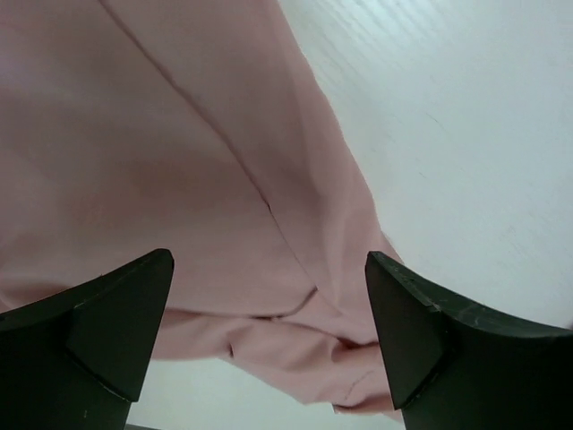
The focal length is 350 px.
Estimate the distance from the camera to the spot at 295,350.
26.2 cm

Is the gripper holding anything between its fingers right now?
No, it looks open and empty.

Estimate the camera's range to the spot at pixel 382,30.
15.2 cm

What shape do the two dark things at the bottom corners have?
They are blocky and angular, with blunt tips pointing up into the picture.

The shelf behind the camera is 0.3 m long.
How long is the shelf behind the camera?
0.3 m

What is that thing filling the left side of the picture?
A piece of pink fabric.

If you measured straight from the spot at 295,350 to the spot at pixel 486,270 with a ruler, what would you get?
16.1 cm

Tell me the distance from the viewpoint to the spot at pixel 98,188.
18.0 cm

